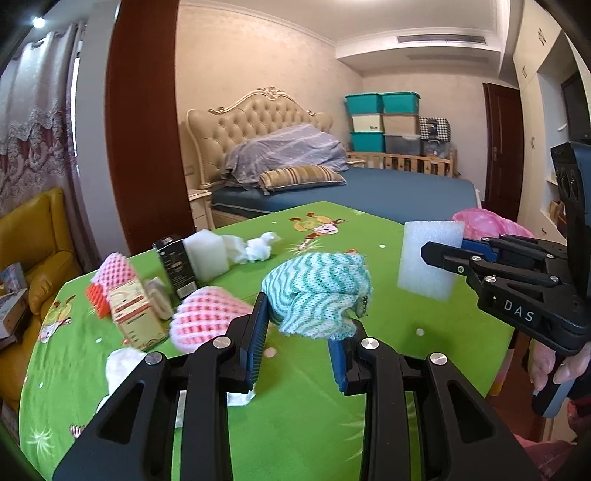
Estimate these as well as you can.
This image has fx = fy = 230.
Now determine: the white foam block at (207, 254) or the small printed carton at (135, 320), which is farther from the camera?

the white foam block

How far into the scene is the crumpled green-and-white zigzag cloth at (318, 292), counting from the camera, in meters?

about 0.089 metres

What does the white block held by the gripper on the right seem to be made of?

White foam

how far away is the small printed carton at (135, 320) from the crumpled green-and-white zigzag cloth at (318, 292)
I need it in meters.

about 0.223 metres

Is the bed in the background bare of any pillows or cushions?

No, there is a striped cushion on the bed.

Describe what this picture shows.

Two black grippers are at work over a green table scattered with cloths, small boxes and white blocks, in a bedroom with a tufted bed and stacked storage bins.

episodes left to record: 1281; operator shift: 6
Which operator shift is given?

The operator shift is 6.

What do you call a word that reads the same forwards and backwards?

It is called a palindrome.

